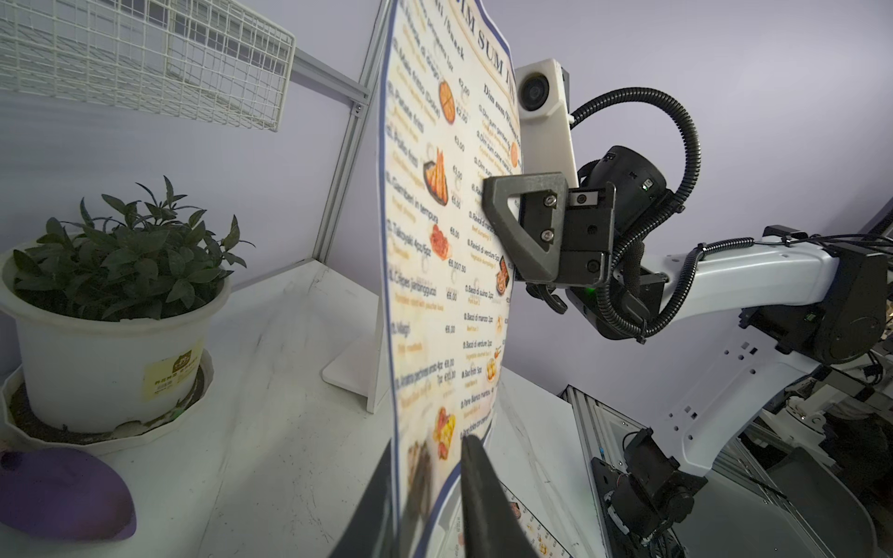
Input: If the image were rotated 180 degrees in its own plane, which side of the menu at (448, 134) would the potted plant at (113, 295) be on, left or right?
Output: right
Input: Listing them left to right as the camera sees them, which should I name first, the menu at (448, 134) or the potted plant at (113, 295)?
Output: the potted plant
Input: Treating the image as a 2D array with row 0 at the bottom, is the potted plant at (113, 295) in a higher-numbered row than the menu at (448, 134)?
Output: no
